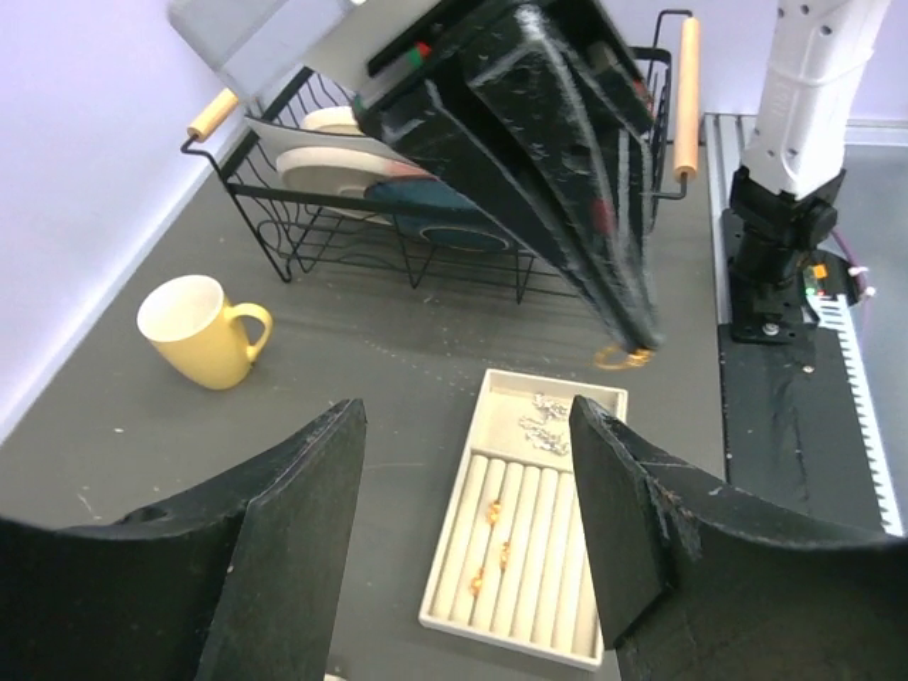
In the image, to move the yellow mug located at (187, 318) to the cream slotted jewelry box located at (508, 585), is the direction down or up?
[A] up [B] down
[B] down
left or right: which way does the cream slotted jewelry box located at (508, 585) go to reach the yellow mug located at (187, 318)?
[A] left [B] right
[A] left
Is the yellow mug located at (187, 318) less than 5.7 cm wide from edge to edge?
[A] Yes [B] No
[B] No
